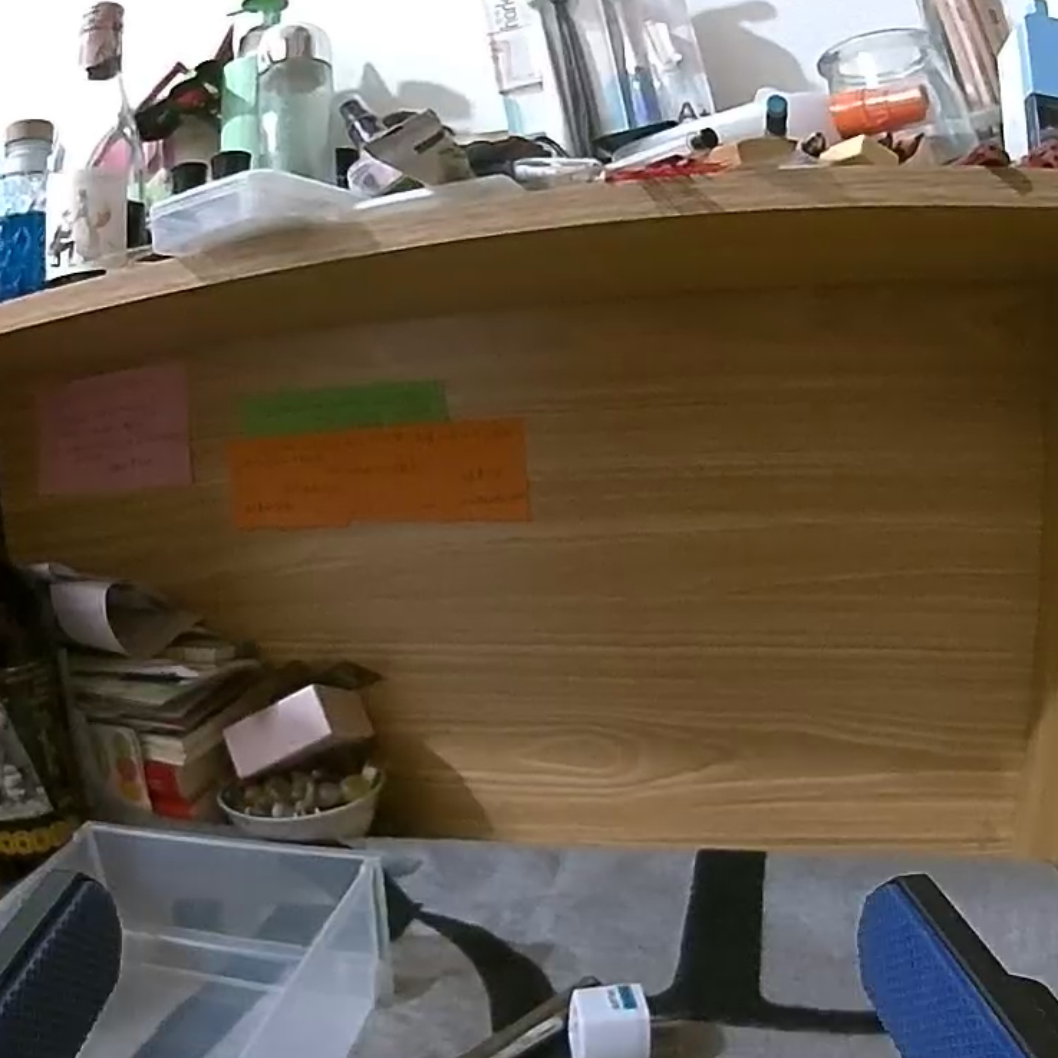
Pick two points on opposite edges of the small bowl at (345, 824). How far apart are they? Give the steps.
True size ~ 8.9 cm
Opposite edges: (236, 827), (376, 806)
Size in pixels = sqrt((376 - 236)**2 + (827 - 806)**2) = 142 px
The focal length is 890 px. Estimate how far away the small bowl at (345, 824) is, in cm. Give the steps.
Depth = focal length * true size / size in pixels = 890 * 8.9 / 142 = 55.8 cm
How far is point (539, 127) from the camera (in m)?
0.441
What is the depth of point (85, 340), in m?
0.446
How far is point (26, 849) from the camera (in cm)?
47.1
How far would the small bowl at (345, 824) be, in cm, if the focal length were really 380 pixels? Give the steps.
Depth = focal length * true size / size in pixels = 380 * 8.9 / 142 = 23.8 cm
